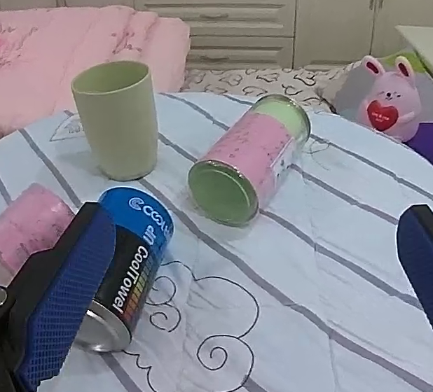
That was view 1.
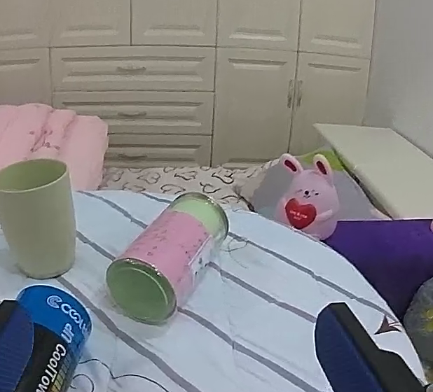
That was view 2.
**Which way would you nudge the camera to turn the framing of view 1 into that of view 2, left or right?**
right

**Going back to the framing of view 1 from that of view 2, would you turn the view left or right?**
left

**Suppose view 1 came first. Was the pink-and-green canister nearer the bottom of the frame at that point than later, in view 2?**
no

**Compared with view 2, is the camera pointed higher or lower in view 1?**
lower

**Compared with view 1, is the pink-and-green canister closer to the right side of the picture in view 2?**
no

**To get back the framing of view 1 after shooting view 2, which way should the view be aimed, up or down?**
down

